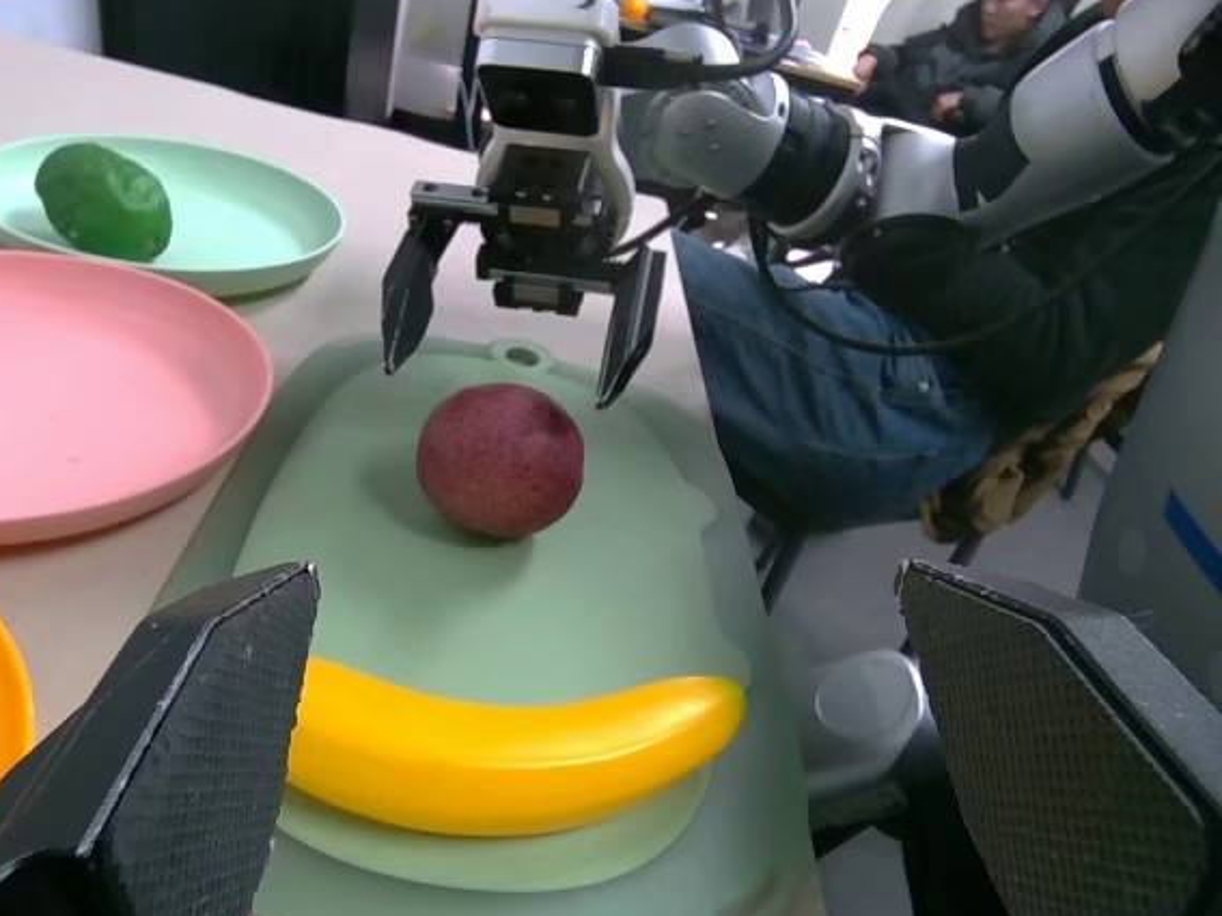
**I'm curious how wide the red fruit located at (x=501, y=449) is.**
6.1 centimeters

